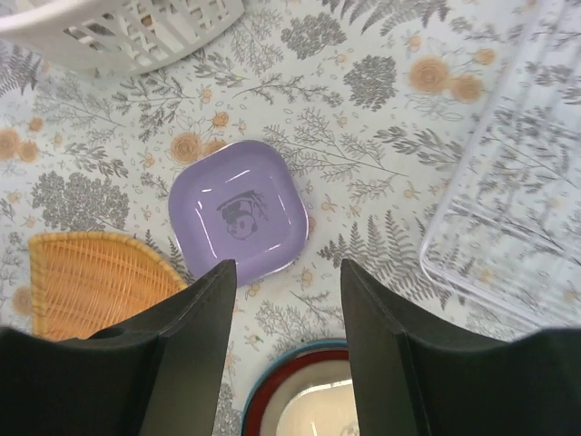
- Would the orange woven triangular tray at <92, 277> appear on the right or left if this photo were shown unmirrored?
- left
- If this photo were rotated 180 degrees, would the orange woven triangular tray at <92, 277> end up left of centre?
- no
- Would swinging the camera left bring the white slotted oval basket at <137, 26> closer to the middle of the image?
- yes
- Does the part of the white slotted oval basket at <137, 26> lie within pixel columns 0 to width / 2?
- yes
